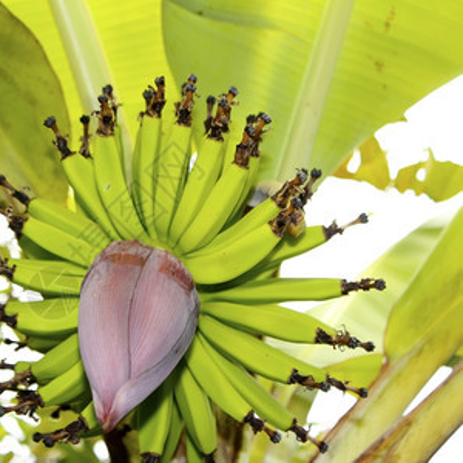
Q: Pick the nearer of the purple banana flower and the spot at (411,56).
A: the purple banana flower
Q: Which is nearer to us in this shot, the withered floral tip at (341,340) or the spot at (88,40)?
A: the withered floral tip at (341,340)
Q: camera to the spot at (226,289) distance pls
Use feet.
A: 4.1 ft
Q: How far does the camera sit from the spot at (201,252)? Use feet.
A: 4.0 ft
